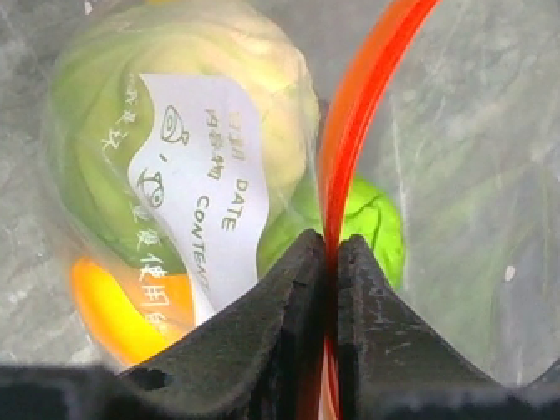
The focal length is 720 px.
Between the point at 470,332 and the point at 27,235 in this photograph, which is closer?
the point at 27,235

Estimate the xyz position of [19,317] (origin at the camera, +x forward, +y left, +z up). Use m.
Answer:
(0.340, 0.114, -0.047)

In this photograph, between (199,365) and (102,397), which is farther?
(199,365)

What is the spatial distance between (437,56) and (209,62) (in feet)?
0.820

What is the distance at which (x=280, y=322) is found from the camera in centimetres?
9.6

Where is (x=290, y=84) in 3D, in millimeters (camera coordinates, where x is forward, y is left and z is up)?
(232, -4, 41)

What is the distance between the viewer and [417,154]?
1.404 feet

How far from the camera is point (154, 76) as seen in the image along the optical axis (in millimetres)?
219

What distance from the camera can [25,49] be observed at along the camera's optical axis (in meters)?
0.340

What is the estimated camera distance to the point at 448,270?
0.438m

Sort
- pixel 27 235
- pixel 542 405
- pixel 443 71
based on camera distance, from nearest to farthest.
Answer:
pixel 542 405
pixel 27 235
pixel 443 71

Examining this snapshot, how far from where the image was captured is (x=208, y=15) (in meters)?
0.229

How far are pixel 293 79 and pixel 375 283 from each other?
13.4cm

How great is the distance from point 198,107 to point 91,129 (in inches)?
1.30

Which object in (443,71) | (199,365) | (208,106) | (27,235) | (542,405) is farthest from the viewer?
(443,71)

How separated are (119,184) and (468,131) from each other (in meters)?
0.280

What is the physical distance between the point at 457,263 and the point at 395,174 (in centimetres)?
7.0

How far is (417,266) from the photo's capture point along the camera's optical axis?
1.404 feet

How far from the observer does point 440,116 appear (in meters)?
0.435

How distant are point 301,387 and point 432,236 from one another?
0.346 m

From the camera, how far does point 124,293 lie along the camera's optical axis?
0.284 metres

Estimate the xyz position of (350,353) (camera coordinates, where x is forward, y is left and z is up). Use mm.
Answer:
(87, -9, -17)

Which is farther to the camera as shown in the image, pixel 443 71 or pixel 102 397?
pixel 443 71
